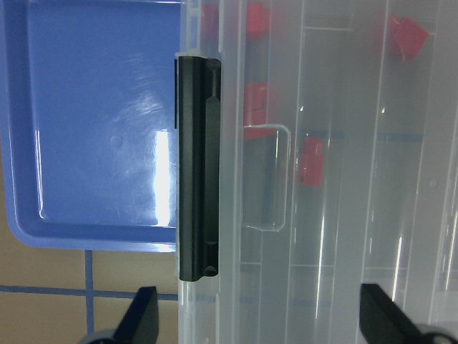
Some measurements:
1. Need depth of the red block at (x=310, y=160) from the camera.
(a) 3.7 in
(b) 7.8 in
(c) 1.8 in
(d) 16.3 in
d
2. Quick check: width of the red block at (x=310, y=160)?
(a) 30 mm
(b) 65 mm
a
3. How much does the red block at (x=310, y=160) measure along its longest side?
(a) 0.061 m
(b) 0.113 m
a
